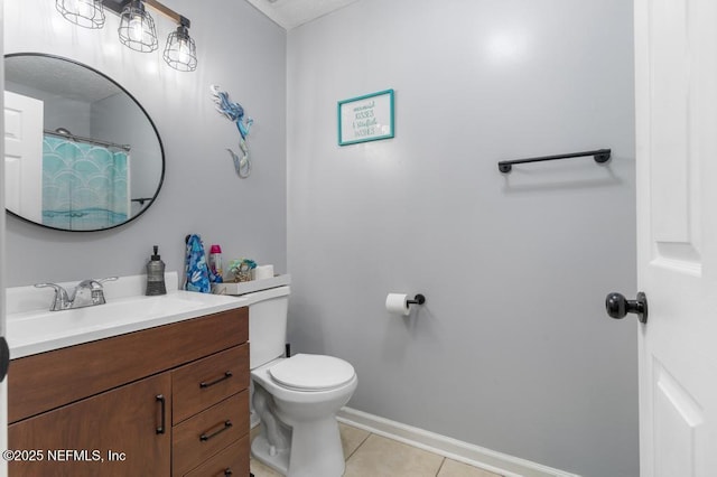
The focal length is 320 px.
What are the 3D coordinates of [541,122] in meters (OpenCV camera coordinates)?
(0.84, -0.53, 1.45)

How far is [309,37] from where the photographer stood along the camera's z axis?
2.12m

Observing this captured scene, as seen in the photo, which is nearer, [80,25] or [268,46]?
[80,25]

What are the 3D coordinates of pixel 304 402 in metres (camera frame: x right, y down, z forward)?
(-0.23, 0.71, 1.37)

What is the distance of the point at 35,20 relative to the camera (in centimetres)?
115

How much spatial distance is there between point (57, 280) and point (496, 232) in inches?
72.8

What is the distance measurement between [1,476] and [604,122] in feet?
6.35

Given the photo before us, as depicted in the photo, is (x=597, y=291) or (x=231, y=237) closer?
(x=597, y=291)

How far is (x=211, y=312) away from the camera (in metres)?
1.21

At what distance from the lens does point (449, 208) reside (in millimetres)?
1668

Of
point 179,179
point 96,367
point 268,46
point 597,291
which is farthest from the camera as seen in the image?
point 268,46

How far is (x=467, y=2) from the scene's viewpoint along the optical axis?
1.61 metres

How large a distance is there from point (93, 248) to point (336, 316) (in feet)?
4.17

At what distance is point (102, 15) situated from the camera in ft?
4.26

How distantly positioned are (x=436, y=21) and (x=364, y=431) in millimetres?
2325

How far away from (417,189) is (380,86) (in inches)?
25.9

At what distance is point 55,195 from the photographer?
3.95 ft

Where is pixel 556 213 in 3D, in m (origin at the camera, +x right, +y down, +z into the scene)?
(0.89, -0.11, 1.42)

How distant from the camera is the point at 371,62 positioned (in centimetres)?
188

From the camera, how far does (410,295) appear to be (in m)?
1.77

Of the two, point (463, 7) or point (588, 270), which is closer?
point (588, 270)

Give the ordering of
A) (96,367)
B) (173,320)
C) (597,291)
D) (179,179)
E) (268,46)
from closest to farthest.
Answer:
(96,367), (173,320), (597,291), (179,179), (268,46)

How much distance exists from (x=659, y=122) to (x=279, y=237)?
1.93 metres
